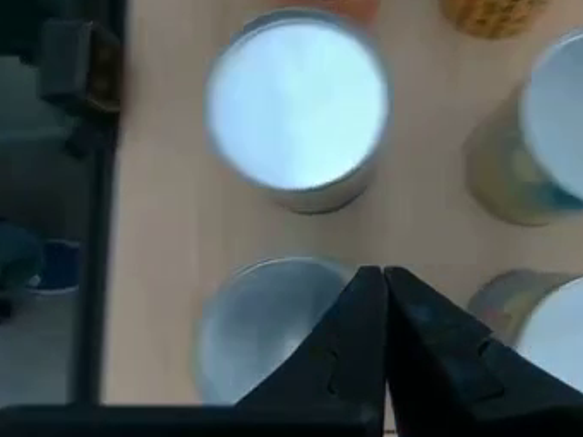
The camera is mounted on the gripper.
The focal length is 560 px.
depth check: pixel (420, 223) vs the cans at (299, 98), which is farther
pixel (420, 223)
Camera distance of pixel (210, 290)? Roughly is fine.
34 centimeters
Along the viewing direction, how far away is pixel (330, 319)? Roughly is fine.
8 centimeters
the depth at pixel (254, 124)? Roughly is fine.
20 centimeters
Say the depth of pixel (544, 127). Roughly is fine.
19 centimeters
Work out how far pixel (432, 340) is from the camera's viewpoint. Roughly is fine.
7 centimeters
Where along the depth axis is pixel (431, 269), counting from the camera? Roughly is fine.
29 centimeters
